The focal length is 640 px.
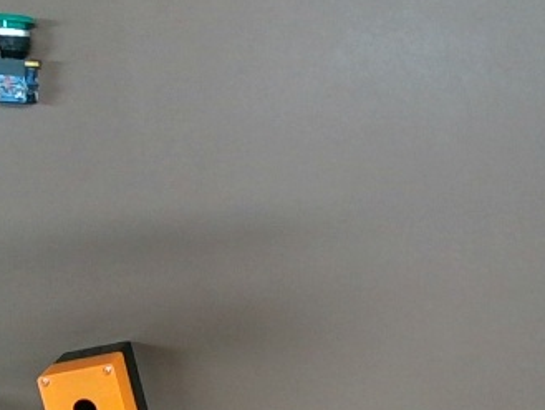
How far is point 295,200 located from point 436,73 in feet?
0.575

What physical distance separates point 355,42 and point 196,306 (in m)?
0.293

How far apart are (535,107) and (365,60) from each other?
0.165m

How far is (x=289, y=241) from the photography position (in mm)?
617

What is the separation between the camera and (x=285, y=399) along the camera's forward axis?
2.090ft

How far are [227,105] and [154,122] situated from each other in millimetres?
70

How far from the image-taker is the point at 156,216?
0.620 m

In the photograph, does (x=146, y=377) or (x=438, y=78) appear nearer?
(x=438, y=78)

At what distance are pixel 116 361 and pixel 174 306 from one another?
2.98 inches

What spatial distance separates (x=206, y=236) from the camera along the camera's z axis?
2.034 feet

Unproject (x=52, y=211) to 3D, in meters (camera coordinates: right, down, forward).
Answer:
(-0.211, 0.007, 0.624)

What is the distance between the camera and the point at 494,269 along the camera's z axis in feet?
2.001

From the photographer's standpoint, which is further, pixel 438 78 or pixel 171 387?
pixel 171 387

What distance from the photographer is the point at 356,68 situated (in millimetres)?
593

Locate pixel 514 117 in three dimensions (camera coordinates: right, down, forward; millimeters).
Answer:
(226, -82, 591)

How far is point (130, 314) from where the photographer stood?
24.95 inches

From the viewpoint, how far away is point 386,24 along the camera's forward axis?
587 millimetres

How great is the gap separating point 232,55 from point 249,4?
48mm

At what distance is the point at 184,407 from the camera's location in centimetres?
64.3

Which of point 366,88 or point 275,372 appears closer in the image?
point 366,88

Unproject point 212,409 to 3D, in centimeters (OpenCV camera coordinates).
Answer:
(-6.0, 20.5, 64.2)
